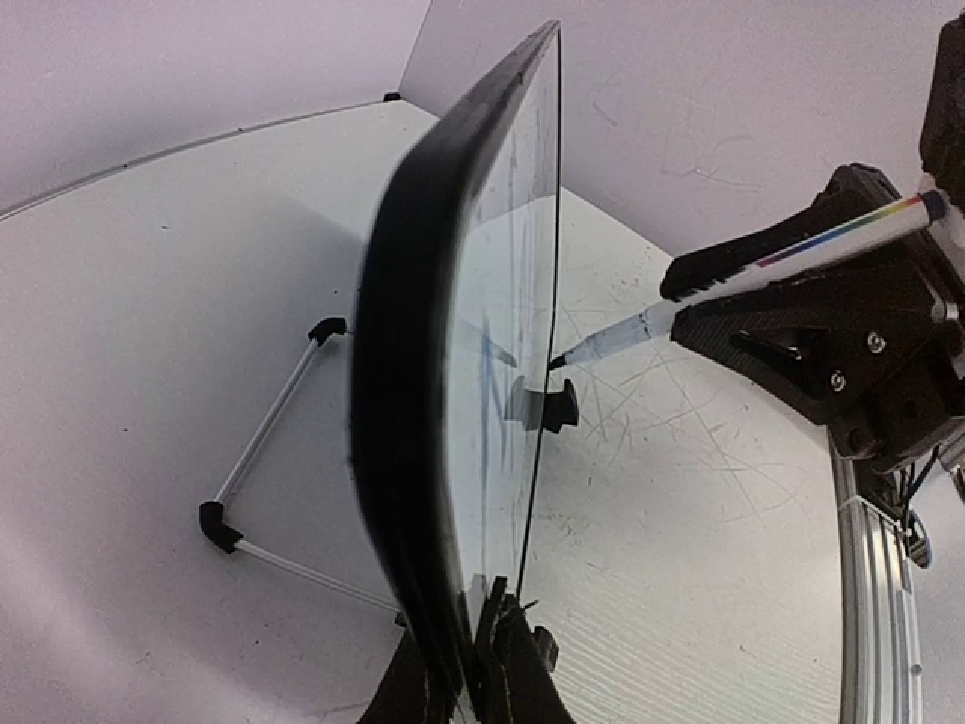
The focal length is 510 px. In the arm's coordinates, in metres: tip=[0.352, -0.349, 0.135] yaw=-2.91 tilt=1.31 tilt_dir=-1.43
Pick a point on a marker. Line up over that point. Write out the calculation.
Marker: pixel (882, 217)
Going straight down, the gripper lands at: (361, 704)
Gap right in the picture ≈ 0.092 m
Gap up in the picture ≈ 0.074 m
Picture right, in the arm's axes = (cos(yaw), sin(yaw)) = (cos(-2.91), sin(-2.91)) = (-0.973, -0.230)
Picture up, in the arm's axes = (-sin(yaw), cos(yaw)) = (0.230, -0.973)
Move = gap right · picture right + gap up · picture up = 0.092 · (-0.973, -0.230) + 0.074 · (0.230, -0.973) = (-0.072, -0.093) m
Target = tip + move = (0.352, -0.349) + (-0.072, -0.093) = (0.280, -0.442) m
Length of the move = √((-0.072)² + (-0.093)²) = 0.118 m
Lined up before moving (within 0.02 m)? 0.118 ≥ 0.02, so no
